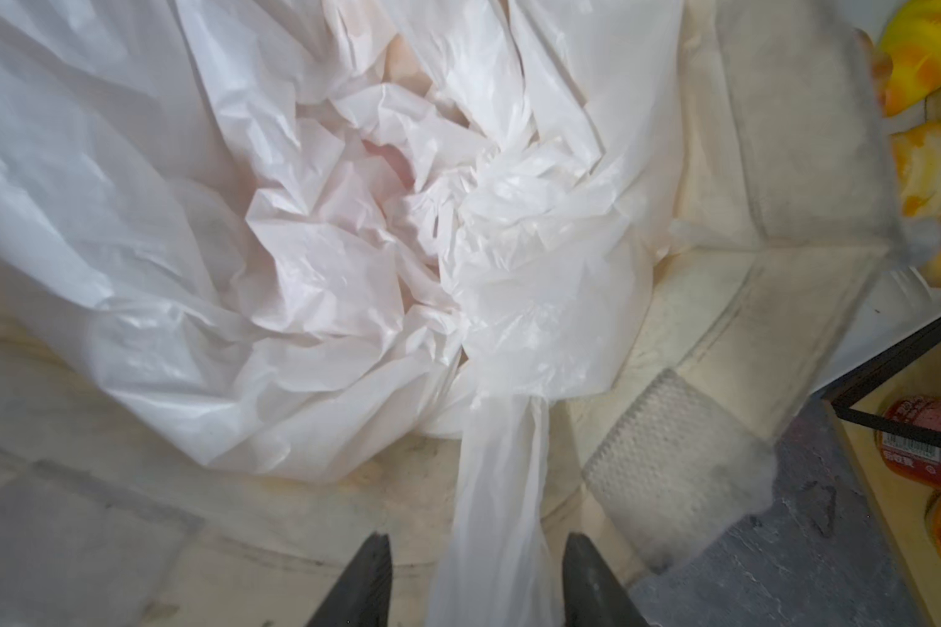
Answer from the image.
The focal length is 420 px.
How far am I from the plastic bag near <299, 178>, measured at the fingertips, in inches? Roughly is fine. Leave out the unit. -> 4
